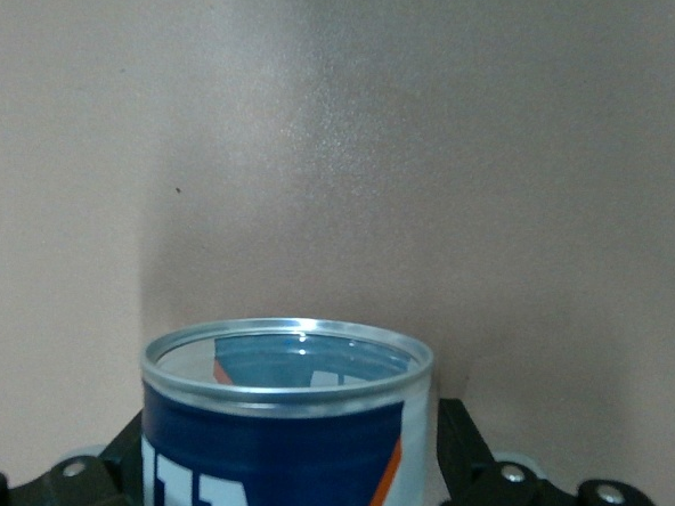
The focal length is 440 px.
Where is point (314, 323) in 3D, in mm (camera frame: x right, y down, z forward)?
(-8, 25, 156)

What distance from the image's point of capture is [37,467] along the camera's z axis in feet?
0.561

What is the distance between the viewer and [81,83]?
0.163m

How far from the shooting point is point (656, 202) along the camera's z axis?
0.146m

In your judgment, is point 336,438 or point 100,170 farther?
point 100,170

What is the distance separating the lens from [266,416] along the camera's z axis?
86 millimetres

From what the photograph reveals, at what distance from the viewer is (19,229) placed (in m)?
0.168

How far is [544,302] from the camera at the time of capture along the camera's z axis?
0.150 m

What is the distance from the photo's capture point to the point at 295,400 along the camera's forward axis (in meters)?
0.087

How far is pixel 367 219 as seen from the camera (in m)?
0.155

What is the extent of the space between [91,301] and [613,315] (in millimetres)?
188

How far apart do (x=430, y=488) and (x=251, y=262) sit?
0.103 metres

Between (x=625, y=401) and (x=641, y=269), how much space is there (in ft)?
0.149

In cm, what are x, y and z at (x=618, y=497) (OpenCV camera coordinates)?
(6.0, 5.2, 9.3)

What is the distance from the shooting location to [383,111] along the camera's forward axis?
153mm

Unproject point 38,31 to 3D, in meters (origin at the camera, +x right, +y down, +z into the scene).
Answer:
(-0.112, -0.083, 0.164)

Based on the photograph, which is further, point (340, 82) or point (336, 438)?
point (340, 82)

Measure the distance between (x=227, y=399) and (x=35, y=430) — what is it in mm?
133

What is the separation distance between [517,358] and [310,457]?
0.094 m

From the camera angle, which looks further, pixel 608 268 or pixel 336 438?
pixel 608 268

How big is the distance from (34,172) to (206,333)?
9.3 centimetres
